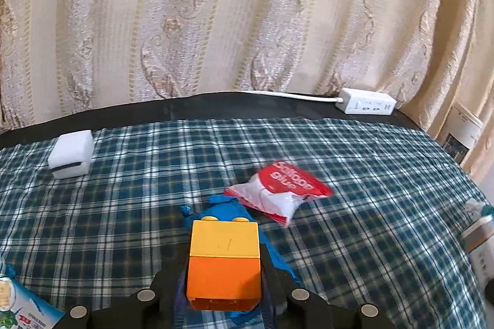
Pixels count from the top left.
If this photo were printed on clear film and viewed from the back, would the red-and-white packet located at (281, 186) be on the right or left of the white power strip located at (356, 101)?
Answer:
right
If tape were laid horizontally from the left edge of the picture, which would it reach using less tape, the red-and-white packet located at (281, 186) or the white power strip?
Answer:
the red-and-white packet
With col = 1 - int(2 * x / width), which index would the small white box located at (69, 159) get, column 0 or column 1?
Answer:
column 1
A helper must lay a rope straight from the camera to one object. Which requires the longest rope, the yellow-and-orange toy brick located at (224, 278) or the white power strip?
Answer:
the white power strip
